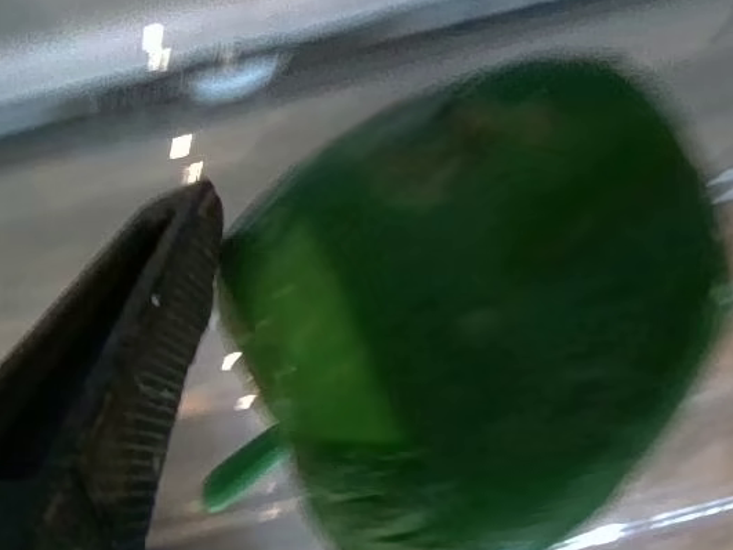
Length of the straight line joining pixel (594, 319) and the bell pepper at pixel (478, 325)? In metres, please.
Answer: 0.016 metres.
please estimate depth for the bell pepper at pixel (478, 325)
In metres, please.
Answer: 0.118 metres.
Quick one: depth of pixel (499, 115)? In metres, please.
Answer: 0.127 metres.
What is the distance between the camera and pixel (545, 313)? In metres, please.
Answer: 0.118 metres.
Is pixel (617, 254) less than 0.17 metres away from where the picture was taken? Reply YES or NO.
Answer: YES.
From where this photo was taken, how far away is pixel (594, 319)? In metres, please.
Answer: 0.118 metres.
